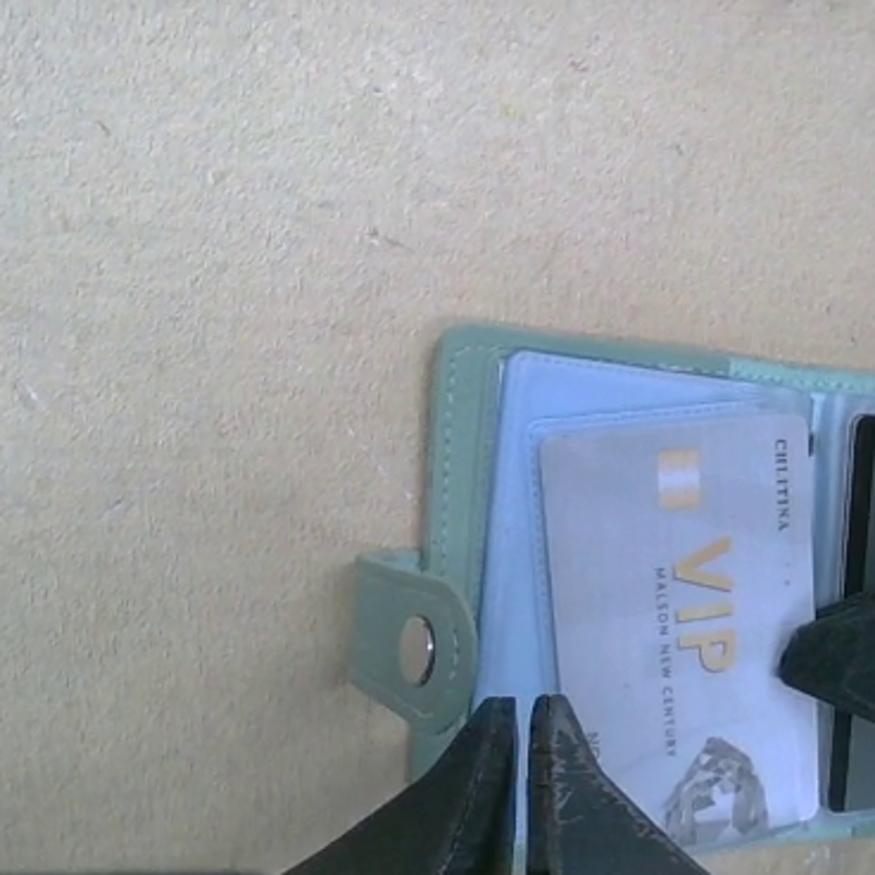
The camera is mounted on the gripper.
What's the remaining forward stroke to the card holder seen at 455,612, in mm?
10 millimetres
how far left or right do the fingers have to go to be in line with the card holder seen at 455,612
Measure in mm.
left 10 millimetres
